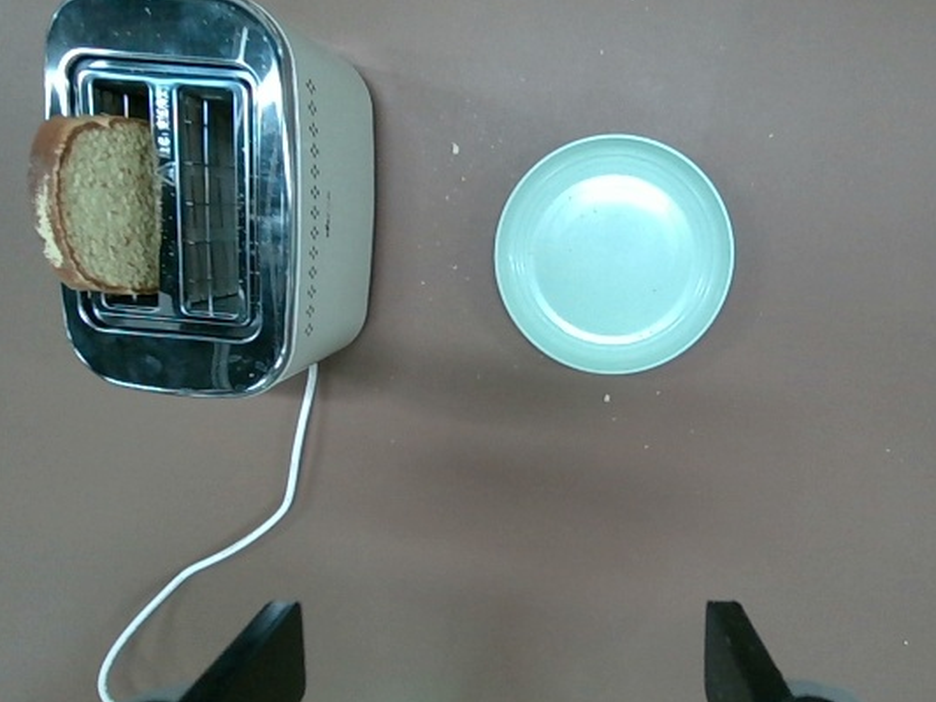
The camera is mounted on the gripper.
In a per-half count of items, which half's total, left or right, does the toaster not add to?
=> Right.
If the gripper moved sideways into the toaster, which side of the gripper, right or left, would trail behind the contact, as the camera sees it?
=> Right.
